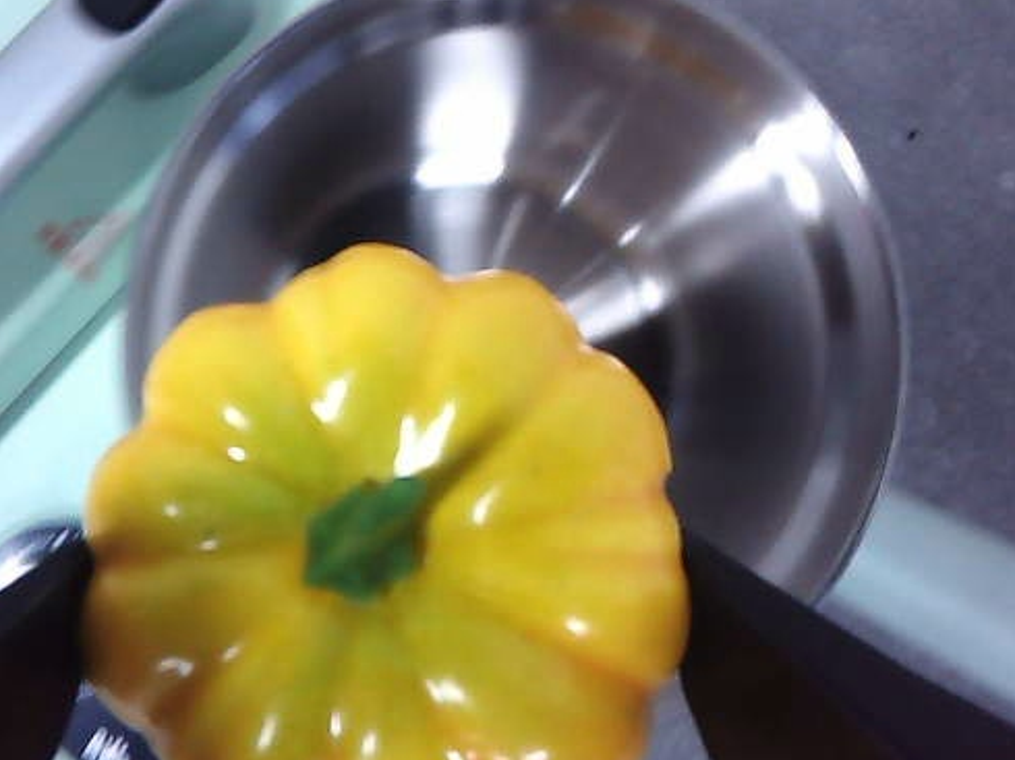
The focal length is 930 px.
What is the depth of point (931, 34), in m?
0.344
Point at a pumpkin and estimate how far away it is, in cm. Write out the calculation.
Location: (394, 566)
Endpoints: (92, 544), (678, 544)
Span in pixels = 678 - 92 = 586 px
Actual span ≈ 7.1 cm
Distance from the camera = focal length × actual span / span in pixels = 930 × 7.1 / 586 = 11.3 cm
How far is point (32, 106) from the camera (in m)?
0.205
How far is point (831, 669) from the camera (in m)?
0.086
